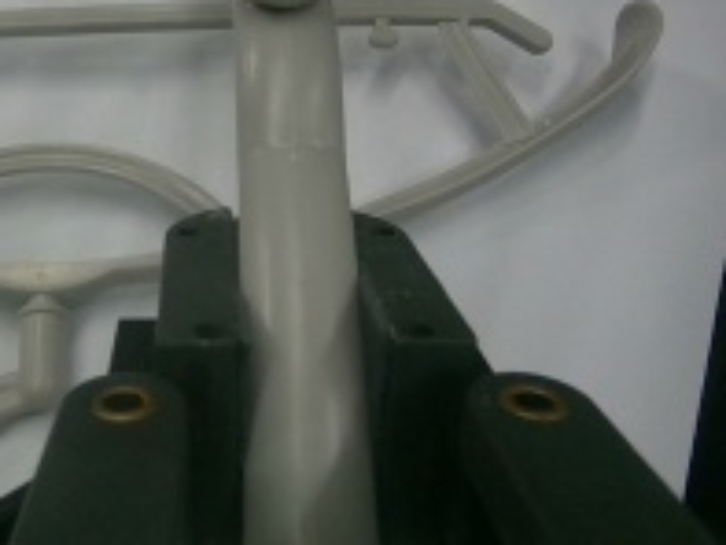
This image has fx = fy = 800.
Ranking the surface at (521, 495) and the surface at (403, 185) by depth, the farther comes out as the surface at (403, 185).
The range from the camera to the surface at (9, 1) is 0.273 metres.
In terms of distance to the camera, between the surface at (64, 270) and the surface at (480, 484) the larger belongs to the surface at (64, 270).
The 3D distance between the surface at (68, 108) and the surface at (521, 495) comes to 0.233 metres.
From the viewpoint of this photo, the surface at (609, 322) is 0.262 metres away.
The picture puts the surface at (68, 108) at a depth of 0.256 metres.
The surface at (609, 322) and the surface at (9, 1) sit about 0.234 metres from each other.
